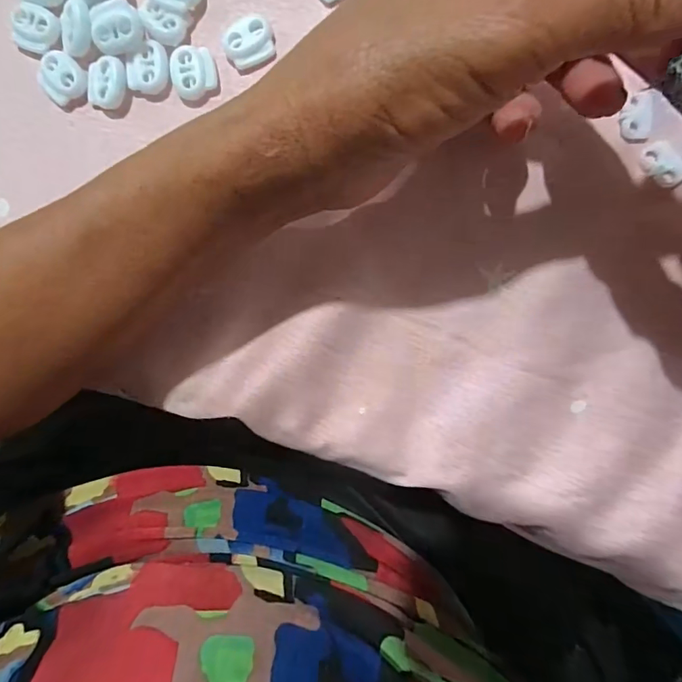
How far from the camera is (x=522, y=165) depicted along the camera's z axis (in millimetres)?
195

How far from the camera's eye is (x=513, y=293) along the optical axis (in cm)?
20.2

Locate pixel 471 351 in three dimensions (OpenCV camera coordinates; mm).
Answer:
(54, 3, 205)

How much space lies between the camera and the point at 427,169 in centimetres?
19.2

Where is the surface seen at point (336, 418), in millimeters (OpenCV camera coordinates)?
(-3, 33, 209)

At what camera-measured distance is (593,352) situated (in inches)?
8.09

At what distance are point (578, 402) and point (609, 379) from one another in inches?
0.62

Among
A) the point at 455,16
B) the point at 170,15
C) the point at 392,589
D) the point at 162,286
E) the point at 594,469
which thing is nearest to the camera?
the point at 455,16

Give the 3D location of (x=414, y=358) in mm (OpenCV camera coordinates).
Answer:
(31, 7, 207)

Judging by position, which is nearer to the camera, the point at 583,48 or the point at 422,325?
the point at 583,48

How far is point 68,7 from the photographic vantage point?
6.76 inches

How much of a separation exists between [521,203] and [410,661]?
0.192m

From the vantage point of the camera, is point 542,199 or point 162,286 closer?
point 162,286

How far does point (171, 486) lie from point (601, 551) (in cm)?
20.2

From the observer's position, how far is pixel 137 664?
0.157 m

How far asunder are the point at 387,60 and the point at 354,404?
5.52 inches

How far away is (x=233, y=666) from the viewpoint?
0.533ft

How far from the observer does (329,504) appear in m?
0.278

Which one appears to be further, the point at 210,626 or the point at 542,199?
the point at 542,199

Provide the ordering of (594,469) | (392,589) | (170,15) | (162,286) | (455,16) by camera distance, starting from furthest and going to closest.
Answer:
(392,589) > (594,469) > (170,15) > (162,286) > (455,16)

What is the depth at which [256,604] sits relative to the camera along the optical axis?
18.5 centimetres

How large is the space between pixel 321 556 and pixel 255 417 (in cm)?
8.1
